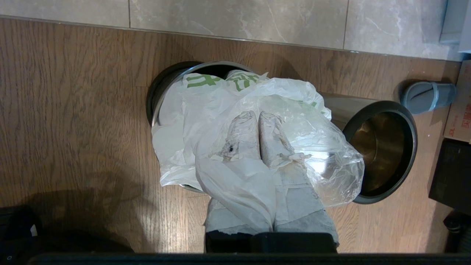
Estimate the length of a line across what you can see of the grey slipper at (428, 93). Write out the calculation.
Real span ≈ 10.8 cm
Edges: (425, 81), (432, 110)
Apparent span = √((432 - 425)² + (110 - 81)²) = 30 px
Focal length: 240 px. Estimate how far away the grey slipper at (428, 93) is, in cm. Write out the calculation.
Distance = focal length × real span / apparent span = 240 × 10.8 / 30 = 86.4 cm
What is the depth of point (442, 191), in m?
0.967
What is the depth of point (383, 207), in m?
0.957
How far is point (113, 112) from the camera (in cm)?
58.6
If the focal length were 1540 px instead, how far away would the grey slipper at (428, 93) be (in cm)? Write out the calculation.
Distance = focal length × real span / apparent span = 1540 × 10.8 / 30 = 554.4 cm
